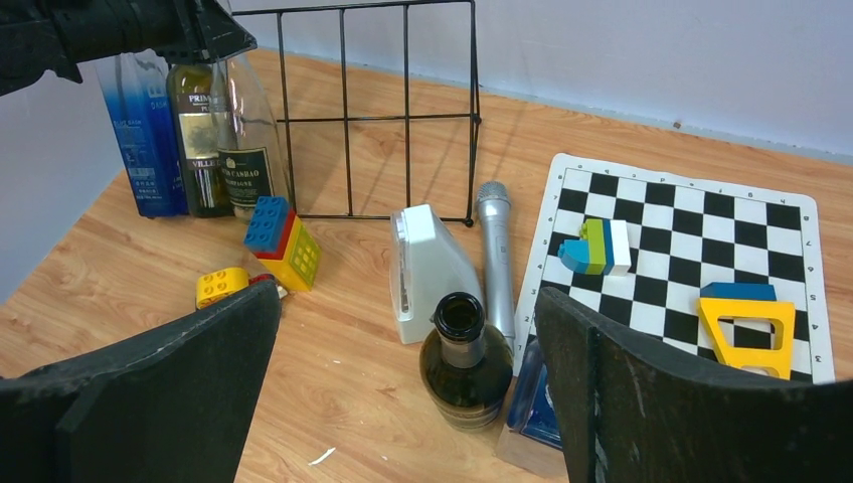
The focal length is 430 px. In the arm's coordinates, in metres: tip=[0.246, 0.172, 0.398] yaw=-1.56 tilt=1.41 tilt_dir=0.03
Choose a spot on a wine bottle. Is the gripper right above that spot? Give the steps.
Wine bottle: at (466, 354)
Where the gripper would land: (448, 400)
Gap right in the image ≈ 0.016 m
Gap up in the image ≈ 0.014 m
Image right, in the arm's axes = (cos(yaw), sin(yaw)) = (cos(-1.56), sin(-1.56)) = (0.011, -1.000)
Image up, in the arm's axes = (-sin(yaw), cos(yaw)) = (1.000, 0.011)
Move = gap right × image right + gap up × image up = 0.016 × (0.011, -1.000) + 0.014 × (1.000, 0.011) = (0.014, -0.016) m
Goal = tip + move = (0.246, 0.172) + (0.014, -0.016) = (0.260, 0.156) m
Distance to move = √(0.014² + (-0.016)²) = 0.021 m
Lined up (within 0.02 m)? 0.021 ≥ 0.02, so no
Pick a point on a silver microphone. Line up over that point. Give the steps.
Silver microphone: at (493, 200)
Where the gripper would land: (448, 400)
Gap right in the image ≈ 0.057 m
Gap up in the image ≈ 0.274 m
Image right, in the arm's axes = (cos(yaw), sin(yaw)) = (cos(-1.56), sin(-1.56)) = (0.011, -1.000)
Image up, in the arm's axes = (-sin(yaw), cos(yaw)) = (1.000, 0.011)
Move = gap right × image right + gap up × image up = 0.057 × (0.011, -1.000) + 0.274 × (1.000, 0.011) = (0.275, -0.054) m
Goal = tip + move = (0.246, 0.172) + (0.275, -0.054) = (0.521, 0.118) m
Distance to move = √(0.275² + (-0.054)²) = 0.280 m
Already lined up (within 0.02 m)? 0.280 ≥ 0.02, so no
